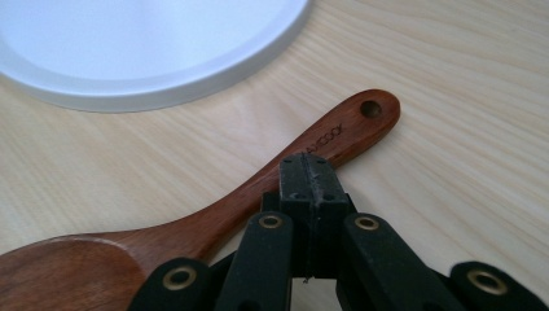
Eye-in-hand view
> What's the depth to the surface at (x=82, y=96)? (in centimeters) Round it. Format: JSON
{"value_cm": 13}
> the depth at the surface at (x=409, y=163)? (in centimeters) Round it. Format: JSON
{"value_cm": 13}
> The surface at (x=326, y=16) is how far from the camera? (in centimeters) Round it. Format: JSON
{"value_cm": 17}
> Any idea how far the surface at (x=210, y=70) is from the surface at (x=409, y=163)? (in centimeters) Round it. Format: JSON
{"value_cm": 10}
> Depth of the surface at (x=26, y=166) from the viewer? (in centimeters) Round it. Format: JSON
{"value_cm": 13}
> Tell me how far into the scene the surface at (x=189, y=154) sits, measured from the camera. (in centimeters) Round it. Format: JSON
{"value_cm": 13}
